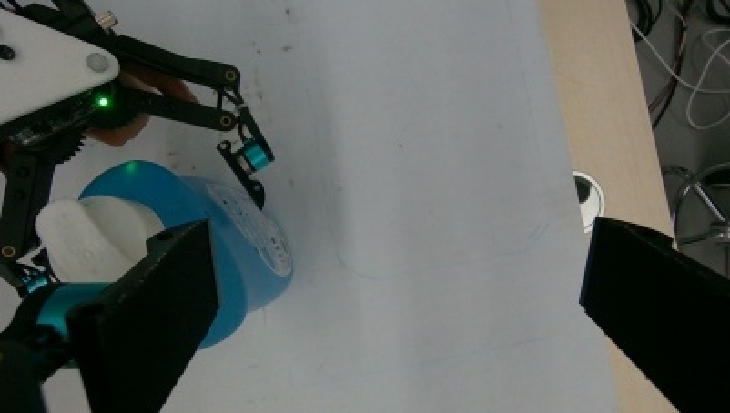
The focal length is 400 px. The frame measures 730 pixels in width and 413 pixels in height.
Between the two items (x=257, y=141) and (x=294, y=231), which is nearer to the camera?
(x=257, y=141)

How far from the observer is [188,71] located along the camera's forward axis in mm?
186

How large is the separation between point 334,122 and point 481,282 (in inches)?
6.91

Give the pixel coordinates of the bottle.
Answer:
(230, 255)

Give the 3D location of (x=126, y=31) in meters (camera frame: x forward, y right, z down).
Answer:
(0.321, -0.197, -0.145)

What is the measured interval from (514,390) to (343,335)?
0.142m

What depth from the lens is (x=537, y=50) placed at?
33.5 centimetres

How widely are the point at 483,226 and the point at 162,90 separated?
0.246 meters

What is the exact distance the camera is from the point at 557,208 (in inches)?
12.82

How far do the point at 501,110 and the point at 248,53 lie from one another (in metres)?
0.214

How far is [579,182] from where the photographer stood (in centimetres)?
34.8

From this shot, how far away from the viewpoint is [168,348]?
75 millimetres

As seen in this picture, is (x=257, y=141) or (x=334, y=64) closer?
(x=257, y=141)

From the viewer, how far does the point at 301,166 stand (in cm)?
31.9

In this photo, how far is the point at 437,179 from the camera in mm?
323

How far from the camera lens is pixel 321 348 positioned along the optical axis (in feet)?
1.016

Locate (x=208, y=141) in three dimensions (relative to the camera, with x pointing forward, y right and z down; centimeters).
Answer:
(31.7, -12.7, -5.3)

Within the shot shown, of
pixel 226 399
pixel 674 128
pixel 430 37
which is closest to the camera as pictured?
pixel 226 399
